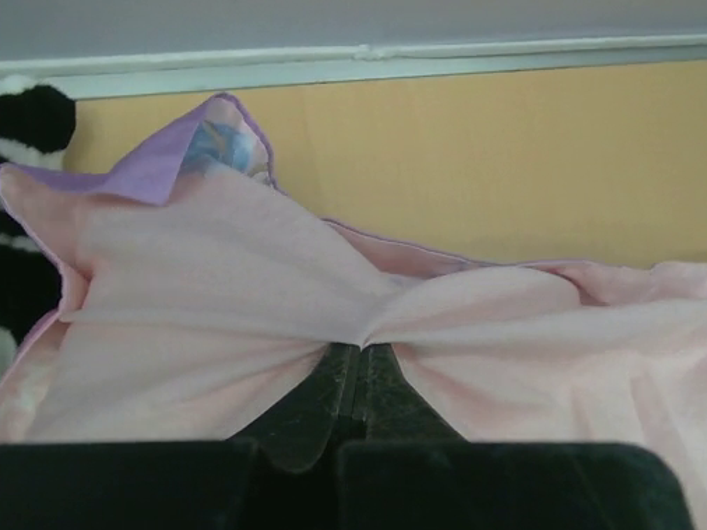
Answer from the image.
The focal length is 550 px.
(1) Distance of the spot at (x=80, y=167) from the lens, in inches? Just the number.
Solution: 16.5
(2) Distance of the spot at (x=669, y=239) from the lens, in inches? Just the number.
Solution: 18.8
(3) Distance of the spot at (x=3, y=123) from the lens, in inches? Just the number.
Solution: 14.3
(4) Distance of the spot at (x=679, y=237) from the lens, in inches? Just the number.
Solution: 18.9
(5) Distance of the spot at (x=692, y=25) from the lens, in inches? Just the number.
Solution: 21.2
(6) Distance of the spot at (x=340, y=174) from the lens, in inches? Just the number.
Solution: 17.7
